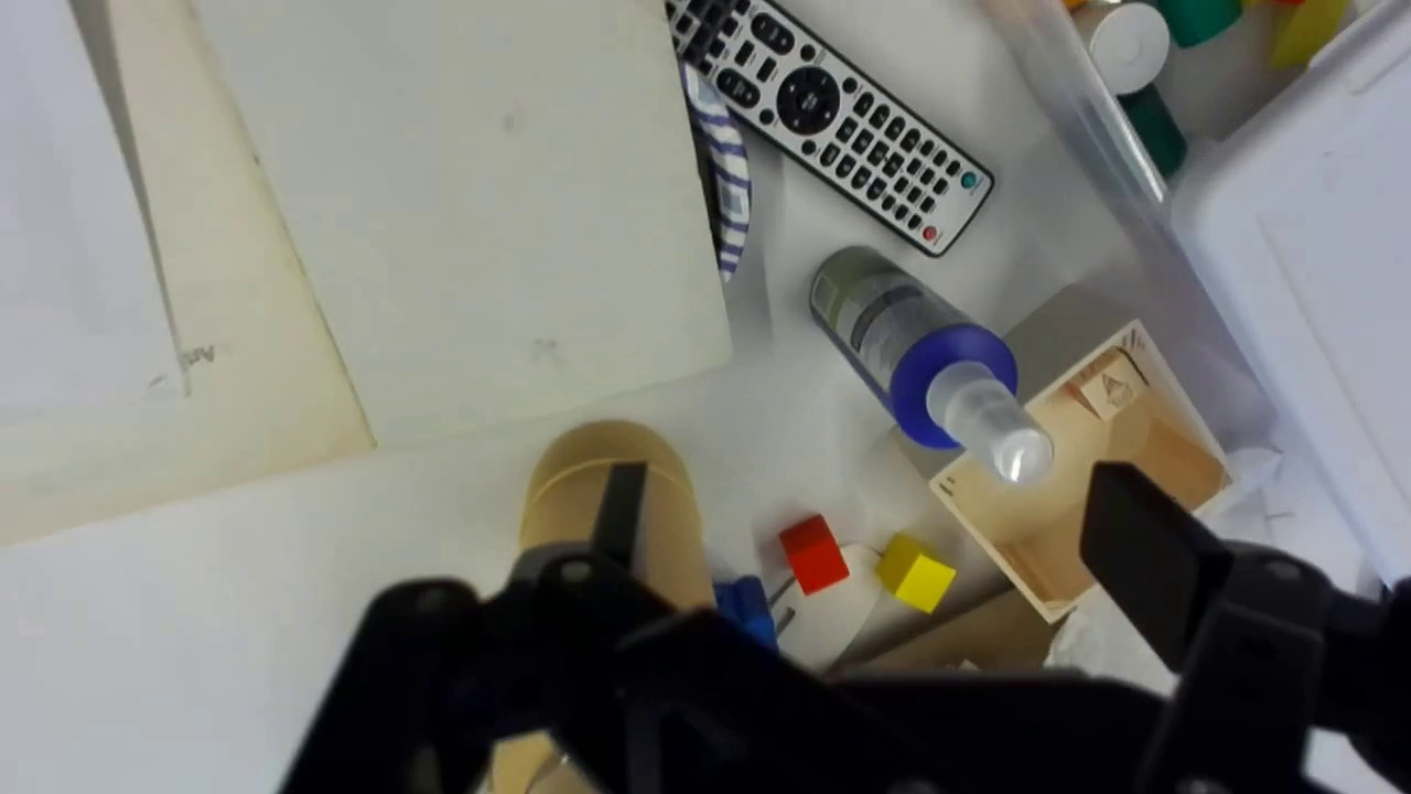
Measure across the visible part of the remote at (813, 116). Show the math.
Physical size: about 4.9 cm
Edge pixels: (786, 152), (853, 66)
Size in the image = sqrt((853 - 786)^2 + (152 - 66)^2) = 109 px
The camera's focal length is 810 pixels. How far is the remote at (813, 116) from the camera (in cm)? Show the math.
Depth = focal length * physical size / size in the image = 810 * 4.9 / 109 = 36.4 cm
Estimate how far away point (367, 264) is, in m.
0.353
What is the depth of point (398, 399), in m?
0.377
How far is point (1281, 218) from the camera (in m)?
0.330
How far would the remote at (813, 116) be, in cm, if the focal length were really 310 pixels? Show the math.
Depth = focal length * physical size / size in the image = 310 * 4.9 / 109 = 13.9 cm
